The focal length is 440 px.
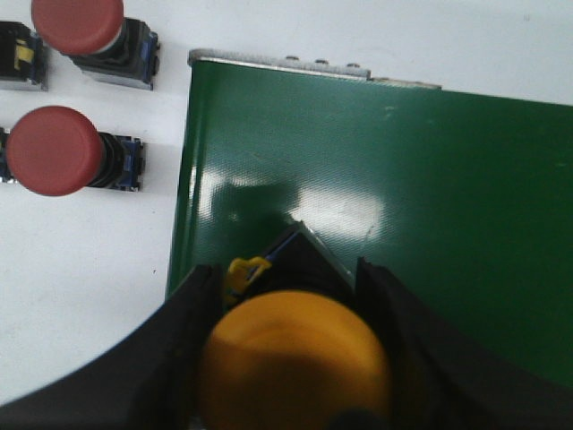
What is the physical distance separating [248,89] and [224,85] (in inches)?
0.41

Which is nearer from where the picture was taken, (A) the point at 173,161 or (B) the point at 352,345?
(B) the point at 352,345

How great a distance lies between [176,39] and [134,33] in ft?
0.140

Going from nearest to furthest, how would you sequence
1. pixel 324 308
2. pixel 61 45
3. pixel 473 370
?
pixel 473 370 → pixel 324 308 → pixel 61 45

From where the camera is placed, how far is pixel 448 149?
0.194m

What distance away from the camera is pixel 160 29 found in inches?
10.14

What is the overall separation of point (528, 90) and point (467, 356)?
9.43 inches

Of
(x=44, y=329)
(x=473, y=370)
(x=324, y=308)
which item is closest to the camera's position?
(x=473, y=370)

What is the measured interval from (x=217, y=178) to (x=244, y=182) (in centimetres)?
1.2

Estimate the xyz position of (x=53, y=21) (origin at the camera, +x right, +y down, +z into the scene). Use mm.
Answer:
(-97, -72, 183)

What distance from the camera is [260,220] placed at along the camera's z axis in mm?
188

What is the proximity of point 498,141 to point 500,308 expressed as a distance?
0.240 ft

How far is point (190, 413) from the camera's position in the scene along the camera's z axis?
89mm

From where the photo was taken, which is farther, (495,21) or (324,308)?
(495,21)

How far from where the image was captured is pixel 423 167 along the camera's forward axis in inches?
7.59

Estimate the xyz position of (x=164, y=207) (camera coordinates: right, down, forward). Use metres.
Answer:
(-0.071, 0.007, 0.255)

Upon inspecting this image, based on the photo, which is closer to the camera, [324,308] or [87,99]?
[324,308]

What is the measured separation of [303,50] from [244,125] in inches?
3.76

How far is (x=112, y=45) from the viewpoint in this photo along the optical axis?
0.200 metres

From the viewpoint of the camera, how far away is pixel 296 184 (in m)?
0.190

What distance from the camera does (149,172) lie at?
25.5 cm

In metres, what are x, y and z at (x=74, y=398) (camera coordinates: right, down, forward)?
(-0.030, 0.029, 0.063)

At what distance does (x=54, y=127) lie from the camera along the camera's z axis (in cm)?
18.1
